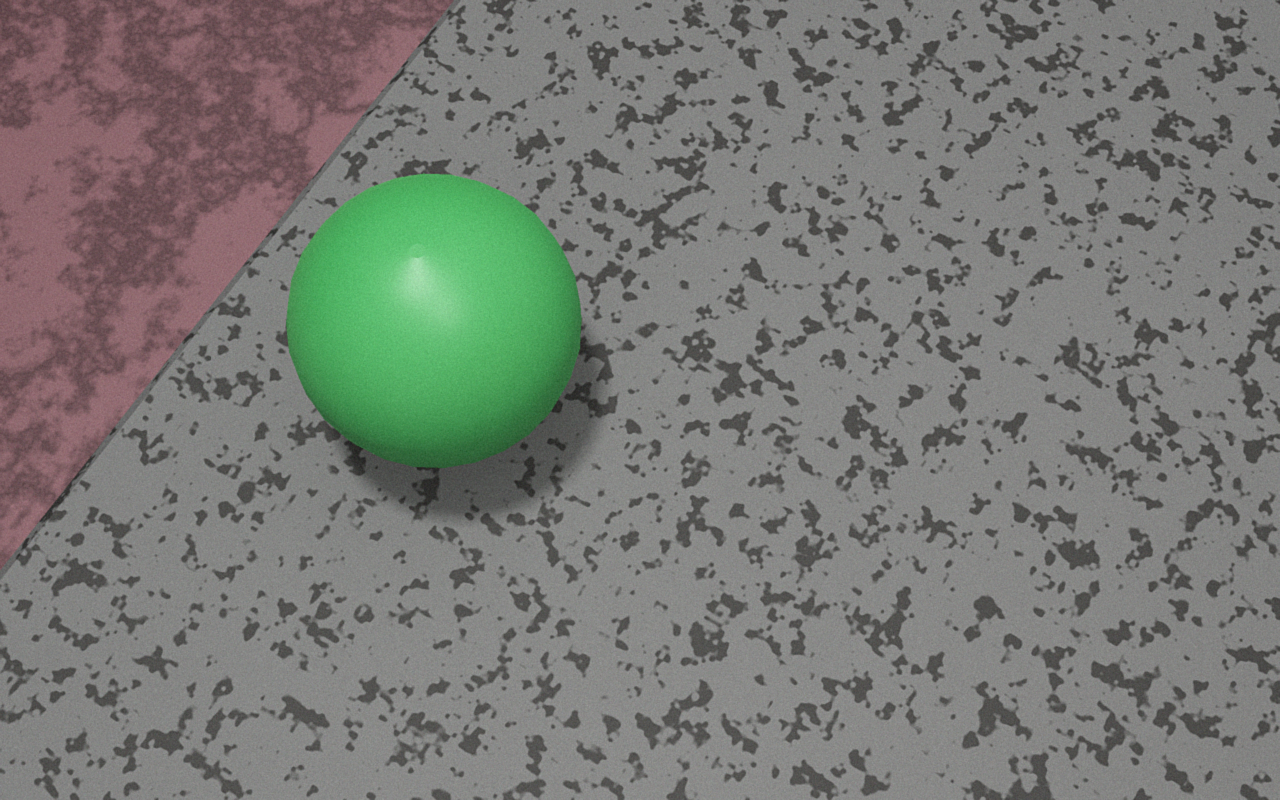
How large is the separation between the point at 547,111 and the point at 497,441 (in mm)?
68

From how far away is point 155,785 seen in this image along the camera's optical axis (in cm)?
22.5

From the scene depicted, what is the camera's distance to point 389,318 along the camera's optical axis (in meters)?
0.211

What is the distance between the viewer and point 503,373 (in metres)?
0.215

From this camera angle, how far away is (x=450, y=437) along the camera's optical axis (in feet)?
0.718

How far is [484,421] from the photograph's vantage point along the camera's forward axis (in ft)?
0.716

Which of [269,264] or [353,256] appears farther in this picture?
[269,264]

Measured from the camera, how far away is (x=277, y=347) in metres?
0.251

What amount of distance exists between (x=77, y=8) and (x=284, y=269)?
1.270 metres

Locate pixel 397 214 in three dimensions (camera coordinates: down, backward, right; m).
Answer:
(-0.024, -0.216, -0.031)

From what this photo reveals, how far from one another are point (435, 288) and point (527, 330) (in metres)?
0.013

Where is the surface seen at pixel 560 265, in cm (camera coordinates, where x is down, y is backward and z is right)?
(-1.8, -22.4, -1.1)

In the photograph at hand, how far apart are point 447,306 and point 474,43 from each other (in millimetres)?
77

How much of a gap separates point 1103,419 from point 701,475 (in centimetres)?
5.9

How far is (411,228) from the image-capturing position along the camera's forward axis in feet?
0.702

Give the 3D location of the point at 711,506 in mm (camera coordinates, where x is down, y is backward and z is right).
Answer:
(15, -241, 10)

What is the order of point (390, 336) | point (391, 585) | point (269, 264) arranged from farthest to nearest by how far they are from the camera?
1. point (269, 264)
2. point (391, 585)
3. point (390, 336)

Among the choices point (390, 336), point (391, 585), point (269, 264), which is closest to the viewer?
point (390, 336)

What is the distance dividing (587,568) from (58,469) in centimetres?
109.8

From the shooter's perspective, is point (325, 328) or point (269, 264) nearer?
point (325, 328)

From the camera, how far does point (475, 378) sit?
0.702 feet

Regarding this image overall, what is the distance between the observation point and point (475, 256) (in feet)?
0.701

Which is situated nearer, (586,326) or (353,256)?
(353,256)
